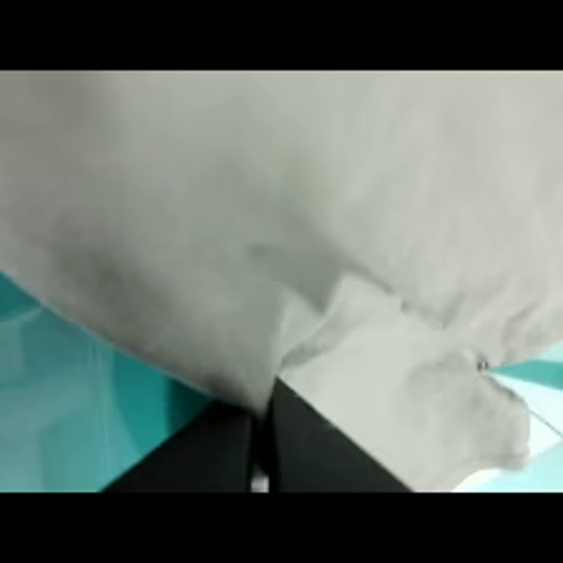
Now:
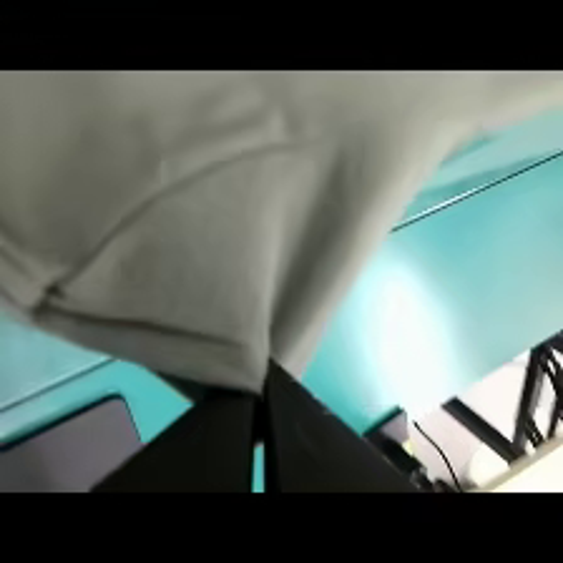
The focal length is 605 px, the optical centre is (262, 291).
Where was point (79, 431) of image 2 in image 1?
out of view
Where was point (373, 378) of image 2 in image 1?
out of view
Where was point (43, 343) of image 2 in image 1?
out of view
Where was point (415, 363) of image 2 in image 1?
out of view
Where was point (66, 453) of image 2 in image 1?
out of view
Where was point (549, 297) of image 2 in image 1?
out of view
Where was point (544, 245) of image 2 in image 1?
out of view
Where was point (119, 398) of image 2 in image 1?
out of view
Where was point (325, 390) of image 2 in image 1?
out of view
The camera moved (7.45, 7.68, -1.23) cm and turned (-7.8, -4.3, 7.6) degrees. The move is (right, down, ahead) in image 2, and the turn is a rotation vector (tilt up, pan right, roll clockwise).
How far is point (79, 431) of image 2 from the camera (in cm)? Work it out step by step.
Match in image 1: out of view, so can't triangulate
Depth by eye ≈ 30.5 cm
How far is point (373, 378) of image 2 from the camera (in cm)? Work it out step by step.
Match in image 1: out of view, so can't triangulate
Depth by eye ≈ 43.3 cm
